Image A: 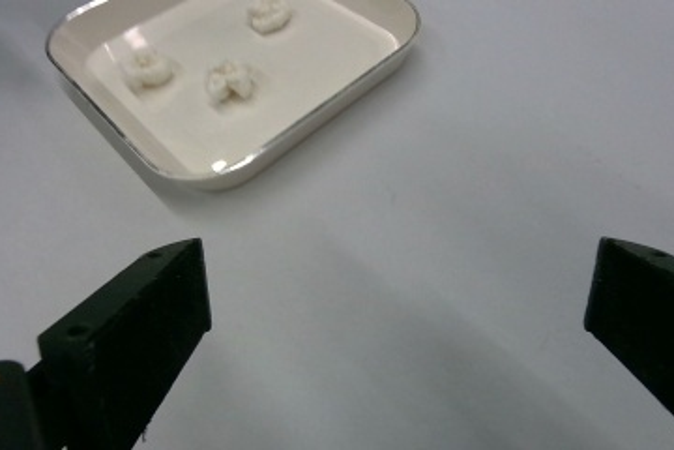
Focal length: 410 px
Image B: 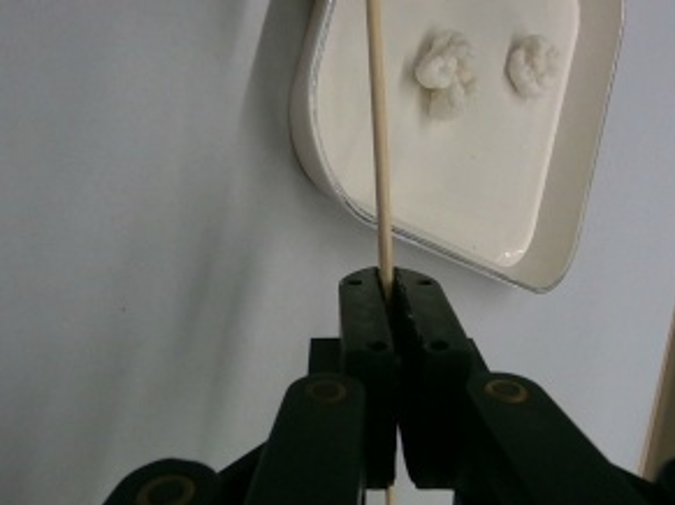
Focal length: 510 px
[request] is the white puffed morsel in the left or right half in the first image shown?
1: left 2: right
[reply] 1
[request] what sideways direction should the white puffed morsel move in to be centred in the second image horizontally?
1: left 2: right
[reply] 1
